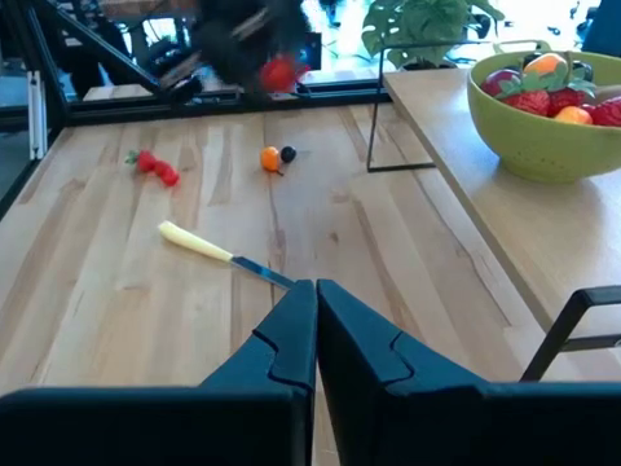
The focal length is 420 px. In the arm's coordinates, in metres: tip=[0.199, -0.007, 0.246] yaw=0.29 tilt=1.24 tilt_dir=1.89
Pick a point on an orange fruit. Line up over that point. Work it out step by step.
Orange fruit: pixel (545, 64)
Going straight down, the gripper lands: below the picture
Gap right in the picture ≈ 0.184 m
Gap up in the picture ≈ 0.247 m
Picture right, in the arm's axes = (cos(yaw), sin(yaw)) = (cos(0.29), sin(0.29)) = (0.958, 0.286)
Picture up, in the arm's axes = (-sin(yaw), cos(yaw)) = (-0.286, 0.958)
Move = gap right × picture right + gap up × picture up = 0.184 × (0.958, 0.286) + 0.247 × (-0.286, 0.958) = (0.106, 0.289) m
Target = tip + move = (0.199, -0.007) + (0.106, 0.289) = (0.305, 0.282) m
Distance to move = √(0.106² + 0.289²) = 0.308 m
Lined up already (within 0.02 m)? 0.308 ≥ 0.02, so no
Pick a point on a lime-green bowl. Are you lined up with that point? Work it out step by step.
Lime-green bowl: pixel (550, 150)
Going straight down, the gripper lands: below the picture
Gap right in the picture ≈ 0.172 m
Gap up in the picture ≈ 0.189 m
Picture right, in the arm's axes = (cos(yaw), sin(yaw)) = (cos(0.29), sin(0.29)) = (0.958, 0.286)
Picture up, in the arm's axes = (-sin(yaw), cos(yaw)) = (-0.286, 0.958)
Move = gap right × picture right + gap up × picture up = 0.172 × (0.958, 0.286) + 0.189 × (-0.286, 0.958) = (0.111, 0.230) m
Target = tip + move = (0.199, -0.007) + (0.111, 0.230) = (0.310, 0.223) m
Distance to move = √(0.111² + 0.230²) = 0.255 m
Lined up (within 0.02 m)? 0.255 ≥ 0.02, so no
